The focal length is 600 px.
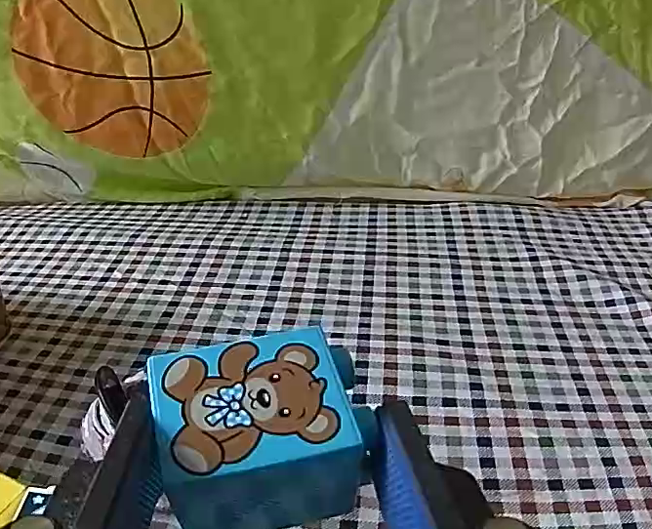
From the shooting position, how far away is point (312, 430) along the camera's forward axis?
0.108 m

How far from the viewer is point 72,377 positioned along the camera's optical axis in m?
0.275

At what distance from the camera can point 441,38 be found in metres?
0.406

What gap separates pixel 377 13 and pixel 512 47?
0.342 feet

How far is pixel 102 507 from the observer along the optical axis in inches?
3.04

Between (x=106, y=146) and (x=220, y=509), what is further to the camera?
(x=106, y=146)

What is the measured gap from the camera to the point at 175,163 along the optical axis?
0.445m

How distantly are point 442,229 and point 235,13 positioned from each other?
213 millimetres

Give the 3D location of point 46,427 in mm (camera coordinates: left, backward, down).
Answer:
(123, -240, 74)

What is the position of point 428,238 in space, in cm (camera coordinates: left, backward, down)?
(-7.3, -42.0, -1.8)

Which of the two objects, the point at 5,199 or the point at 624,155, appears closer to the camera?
the point at 624,155

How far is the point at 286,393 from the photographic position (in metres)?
0.114

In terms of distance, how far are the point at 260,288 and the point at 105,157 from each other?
0.601 ft

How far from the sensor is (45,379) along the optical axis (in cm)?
27.1

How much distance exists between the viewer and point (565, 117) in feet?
1.415

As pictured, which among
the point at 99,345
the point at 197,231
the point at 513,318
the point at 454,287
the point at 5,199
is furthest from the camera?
the point at 5,199

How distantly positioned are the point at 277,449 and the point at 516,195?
0.403 meters

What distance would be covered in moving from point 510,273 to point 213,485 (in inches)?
12.00

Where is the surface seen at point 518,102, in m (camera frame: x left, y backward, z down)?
(-0.148, -0.428, -0.121)

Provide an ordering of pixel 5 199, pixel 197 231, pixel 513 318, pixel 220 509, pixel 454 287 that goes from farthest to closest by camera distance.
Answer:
pixel 5 199 → pixel 197 231 → pixel 454 287 → pixel 513 318 → pixel 220 509

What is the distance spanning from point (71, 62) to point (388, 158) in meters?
0.250

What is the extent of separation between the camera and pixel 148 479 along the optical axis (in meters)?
0.098

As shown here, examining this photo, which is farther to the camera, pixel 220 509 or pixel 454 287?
pixel 454 287
